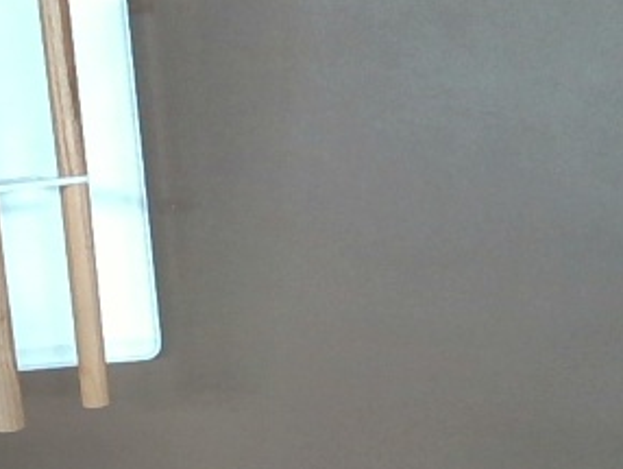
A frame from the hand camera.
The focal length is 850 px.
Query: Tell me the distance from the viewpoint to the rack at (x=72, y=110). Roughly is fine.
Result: The distance from the camera to the rack at (x=72, y=110) is 16 inches.
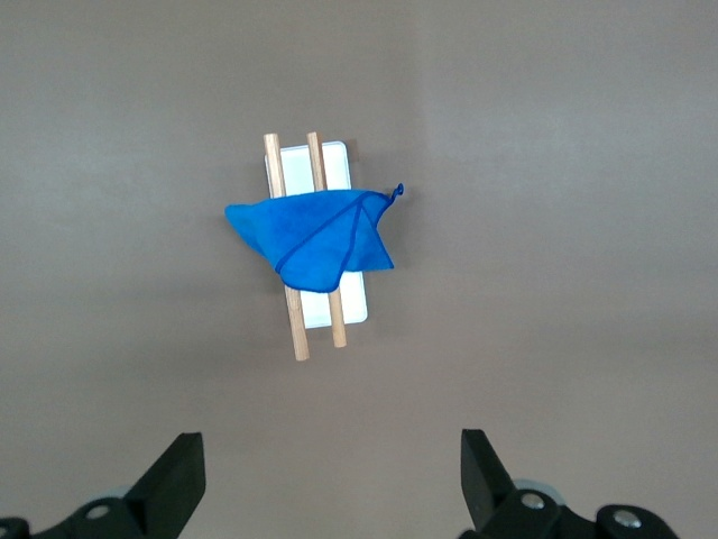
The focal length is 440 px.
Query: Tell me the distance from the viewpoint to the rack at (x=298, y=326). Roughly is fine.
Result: The distance from the camera to the rack at (x=298, y=326) is 18 inches.
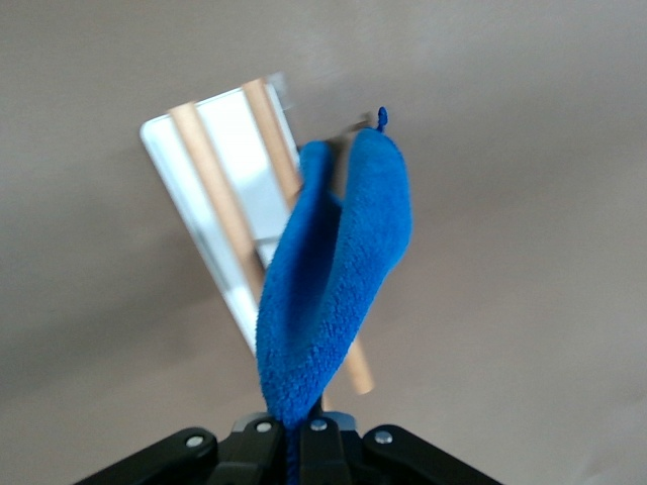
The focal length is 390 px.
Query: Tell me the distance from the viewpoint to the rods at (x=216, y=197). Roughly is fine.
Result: The distance from the camera to the rods at (x=216, y=197) is 8 inches.
